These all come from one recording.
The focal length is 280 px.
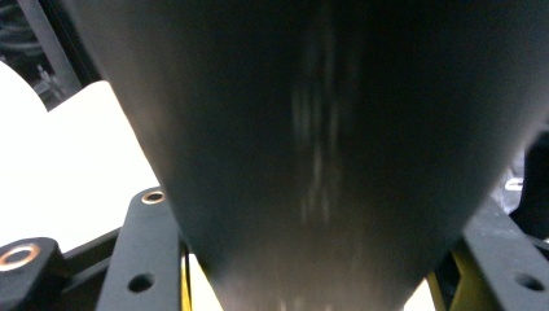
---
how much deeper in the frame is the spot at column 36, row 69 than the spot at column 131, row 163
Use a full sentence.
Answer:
The distance from the camera to the spot at column 36, row 69 exceeds that to the spot at column 131, row 163 by 122.7 centimetres.
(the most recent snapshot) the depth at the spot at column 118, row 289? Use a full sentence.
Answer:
Relative to the camera, the spot at column 118, row 289 sits at a depth of 5.4 centimetres.
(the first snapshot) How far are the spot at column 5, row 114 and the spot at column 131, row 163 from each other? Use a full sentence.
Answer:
The distance separating the spot at column 5, row 114 and the spot at column 131, row 163 is roughly 13.5 centimetres.
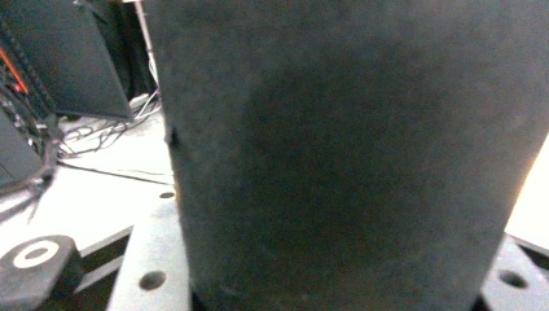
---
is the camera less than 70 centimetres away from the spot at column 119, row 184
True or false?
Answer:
False.
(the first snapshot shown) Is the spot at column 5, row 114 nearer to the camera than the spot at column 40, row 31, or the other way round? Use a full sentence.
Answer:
Of the spot at column 5, row 114 and the spot at column 40, row 31, the one nearer the lens is the spot at column 5, row 114.
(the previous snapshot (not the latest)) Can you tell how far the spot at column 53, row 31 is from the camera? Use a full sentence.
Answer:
Relative to the camera, the spot at column 53, row 31 sits at a depth of 116.0 centimetres.
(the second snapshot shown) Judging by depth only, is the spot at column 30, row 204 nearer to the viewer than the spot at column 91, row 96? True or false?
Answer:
True.
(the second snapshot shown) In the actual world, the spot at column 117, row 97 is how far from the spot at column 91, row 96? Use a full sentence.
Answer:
The spot at column 117, row 97 and the spot at column 91, row 96 are 17.1 centimetres apart.
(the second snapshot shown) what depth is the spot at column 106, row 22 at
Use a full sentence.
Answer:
Along the camera's viewing axis, the spot at column 106, row 22 is 131.8 centimetres out.
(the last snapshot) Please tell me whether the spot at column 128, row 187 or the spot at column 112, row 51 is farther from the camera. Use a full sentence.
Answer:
Between the spot at column 112, row 51 and the spot at column 128, row 187, the one that lies farther from the camera is the spot at column 112, row 51.
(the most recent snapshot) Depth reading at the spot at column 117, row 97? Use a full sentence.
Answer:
Seen from the camera, the spot at column 117, row 97 lies at a depth of 144.0 centimetres.
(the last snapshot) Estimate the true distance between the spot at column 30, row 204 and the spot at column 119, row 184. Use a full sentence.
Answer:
A string stretched from the spot at column 30, row 204 to the spot at column 119, row 184 would measure 31.6 centimetres.
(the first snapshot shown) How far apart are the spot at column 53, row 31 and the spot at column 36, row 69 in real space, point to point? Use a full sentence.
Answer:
The spot at column 53, row 31 and the spot at column 36, row 69 sit about 63.1 centimetres from each other.
